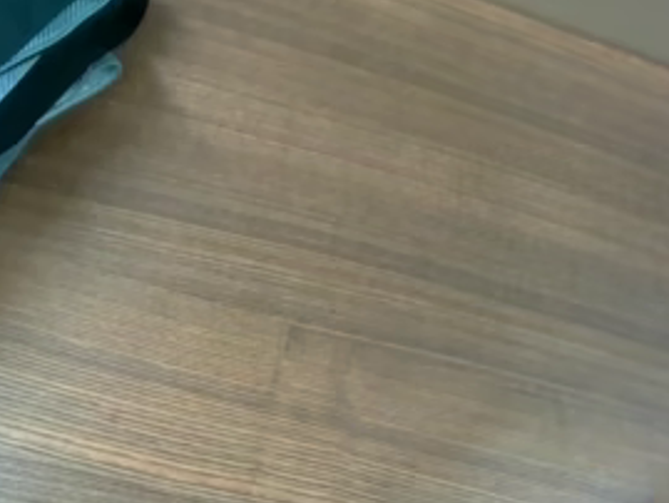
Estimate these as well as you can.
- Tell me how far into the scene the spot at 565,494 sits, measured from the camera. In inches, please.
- 17.8 inches.
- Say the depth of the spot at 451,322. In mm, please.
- 472 millimetres.
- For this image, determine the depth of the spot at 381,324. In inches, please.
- 17.9 inches.
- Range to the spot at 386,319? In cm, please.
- 45.8 centimetres.
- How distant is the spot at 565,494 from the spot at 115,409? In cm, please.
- 24.9 centimetres.
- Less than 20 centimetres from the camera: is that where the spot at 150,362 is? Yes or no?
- No.
